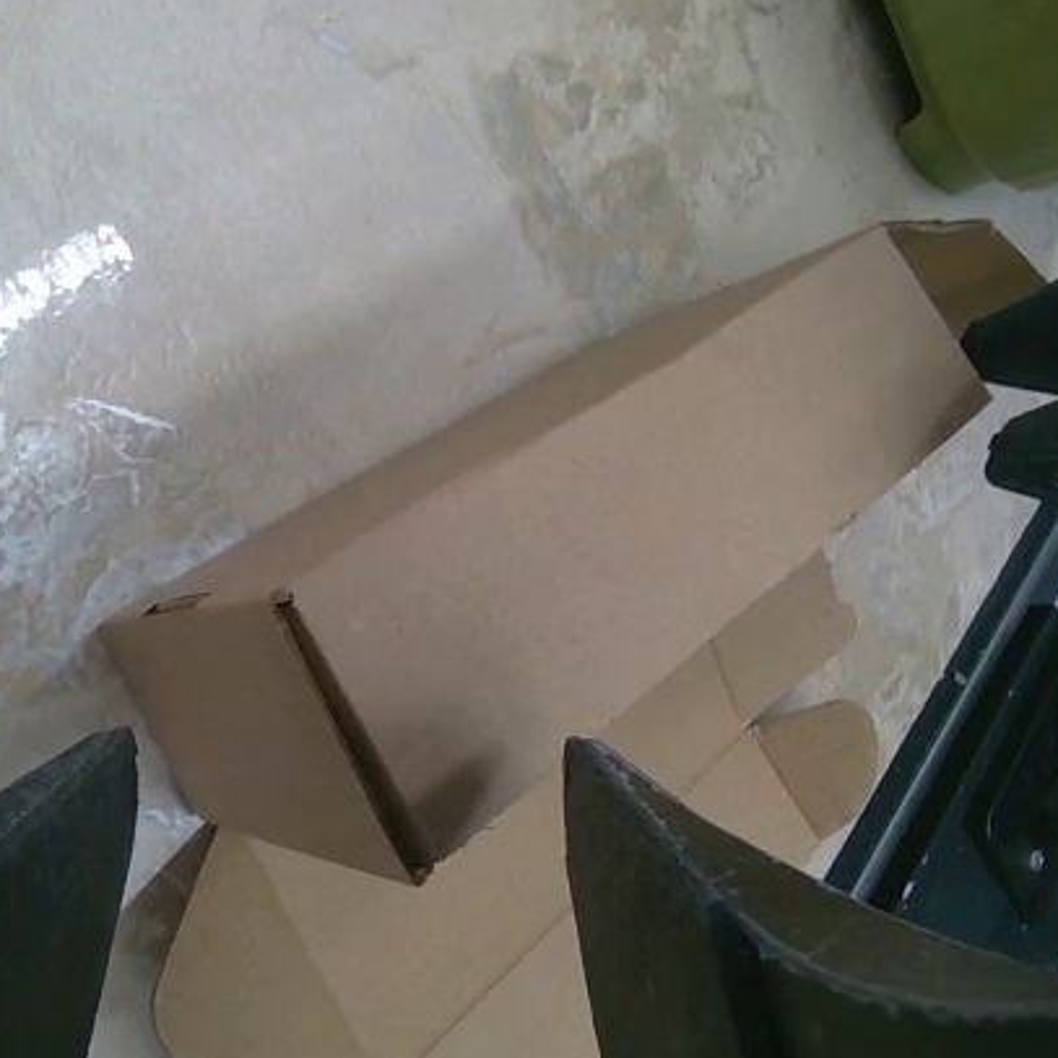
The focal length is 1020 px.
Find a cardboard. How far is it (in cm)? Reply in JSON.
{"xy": [352, 687], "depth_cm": 15.2}
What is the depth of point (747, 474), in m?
0.195
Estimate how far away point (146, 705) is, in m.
0.222
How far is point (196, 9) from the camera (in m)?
0.238
